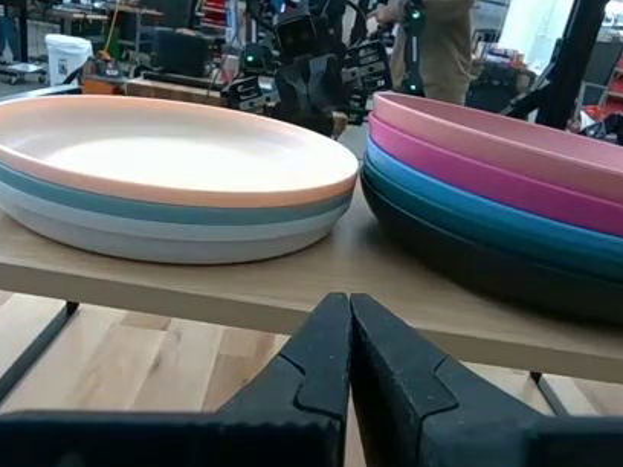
(1) Find out if the spot at (562, 359) is farther than 10 cm from the camera
Write 1 for yes and 0 for no.
Solution: 1
(2) Camera-to-spot at (480, 99) range?
Solution: 353.0 cm
(3) Quick one: depth of the spot at (281, 78)?
Solution: 53.8 cm
(4) How far is the spot at (154, 193) from where the picture was taken?
Solution: 18.2 cm
(5) Taking depth into account, what's the distance between the spot at (238, 261) and the spot at (260, 383)?
Solution: 15.0 cm
(6) Is the spot at (238, 261) at less than 12 cm from the camera? Write 1 for yes and 0 for no.
Solution: 0
(7) How much distance separates the camera from the spot at (516, 258)?
Solution: 20.1 cm
